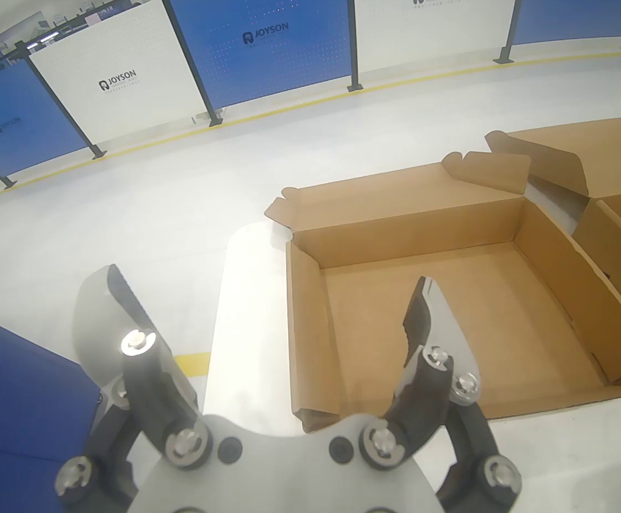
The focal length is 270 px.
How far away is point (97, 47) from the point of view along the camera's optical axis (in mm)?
2229

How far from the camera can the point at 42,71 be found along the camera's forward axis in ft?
7.530

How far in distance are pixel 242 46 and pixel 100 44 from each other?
4.388ft

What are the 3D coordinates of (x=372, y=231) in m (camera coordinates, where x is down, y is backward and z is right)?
(-0.035, -0.378, 0.086)

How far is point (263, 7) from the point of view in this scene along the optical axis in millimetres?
2179

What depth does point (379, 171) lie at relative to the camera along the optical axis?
1.776 meters

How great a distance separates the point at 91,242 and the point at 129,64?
1.841m

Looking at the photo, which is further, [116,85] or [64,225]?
[116,85]

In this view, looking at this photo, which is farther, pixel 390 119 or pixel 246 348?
pixel 390 119

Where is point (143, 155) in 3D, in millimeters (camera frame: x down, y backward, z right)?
(-1098, -2728, -1803)

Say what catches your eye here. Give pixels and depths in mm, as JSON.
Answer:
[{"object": "box", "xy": [512, 318], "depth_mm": 313}]

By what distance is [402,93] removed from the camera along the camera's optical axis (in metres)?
2.520

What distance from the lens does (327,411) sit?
241 mm

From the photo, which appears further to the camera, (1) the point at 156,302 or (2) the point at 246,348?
(1) the point at 156,302

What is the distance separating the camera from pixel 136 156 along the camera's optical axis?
2.761 meters

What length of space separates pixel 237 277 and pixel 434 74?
323.1cm

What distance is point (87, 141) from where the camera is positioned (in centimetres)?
290.7

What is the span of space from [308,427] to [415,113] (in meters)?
2.524
